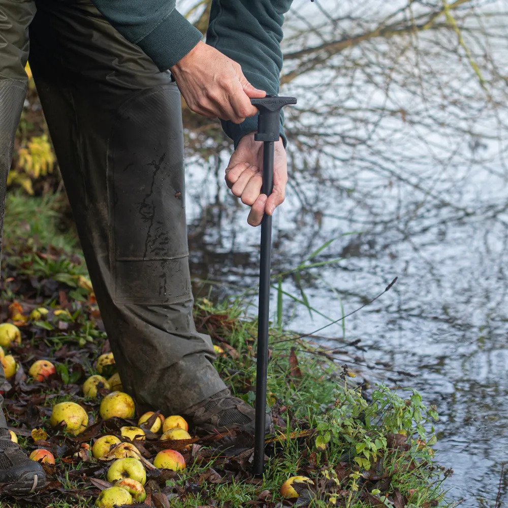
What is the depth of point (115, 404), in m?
2.506
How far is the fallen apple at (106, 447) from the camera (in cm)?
219.3
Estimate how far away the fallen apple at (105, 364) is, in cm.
286.5
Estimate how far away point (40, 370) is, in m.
2.799
